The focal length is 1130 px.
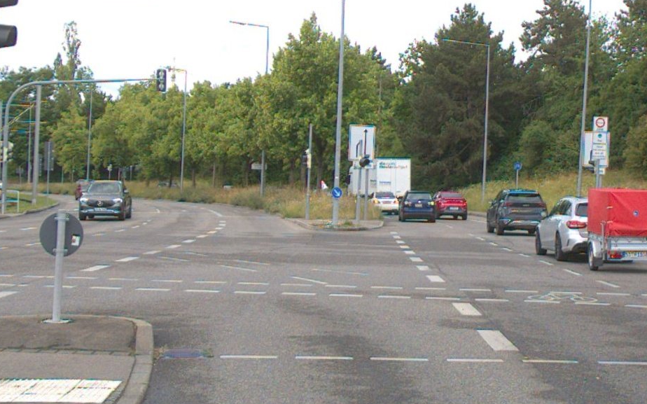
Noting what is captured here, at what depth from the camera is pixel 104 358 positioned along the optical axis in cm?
980

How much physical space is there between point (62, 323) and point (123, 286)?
609 cm

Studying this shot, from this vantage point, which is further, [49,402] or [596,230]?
[596,230]

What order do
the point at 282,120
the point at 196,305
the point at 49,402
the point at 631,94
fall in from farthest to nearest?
1. the point at 631,94
2. the point at 282,120
3. the point at 196,305
4. the point at 49,402

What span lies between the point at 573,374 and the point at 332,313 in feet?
15.8

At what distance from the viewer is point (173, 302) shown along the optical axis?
14808 millimetres

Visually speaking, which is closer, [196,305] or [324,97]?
[196,305]

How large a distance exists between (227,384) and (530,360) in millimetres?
2852

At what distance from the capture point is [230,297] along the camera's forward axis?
15.5 meters

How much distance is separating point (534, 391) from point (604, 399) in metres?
0.57

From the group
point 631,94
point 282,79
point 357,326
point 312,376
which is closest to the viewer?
point 312,376

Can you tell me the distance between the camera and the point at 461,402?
809 centimetres

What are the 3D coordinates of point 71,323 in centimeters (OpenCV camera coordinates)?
(-244, 113, 1117)

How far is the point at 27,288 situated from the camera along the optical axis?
54.6ft

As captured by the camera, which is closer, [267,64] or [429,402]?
[429,402]

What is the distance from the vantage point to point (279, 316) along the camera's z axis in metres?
13.2

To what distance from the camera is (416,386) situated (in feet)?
28.7

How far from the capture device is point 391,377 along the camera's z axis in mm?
9181

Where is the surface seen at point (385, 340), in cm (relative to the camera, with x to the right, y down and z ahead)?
(62, 132, 1125)

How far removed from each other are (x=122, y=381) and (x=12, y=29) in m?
2.61

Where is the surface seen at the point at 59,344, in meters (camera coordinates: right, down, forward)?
(-2.40, 1.23, 10.49)

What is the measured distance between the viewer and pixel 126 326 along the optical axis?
11095 mm

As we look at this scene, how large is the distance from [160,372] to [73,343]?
58.3 inches
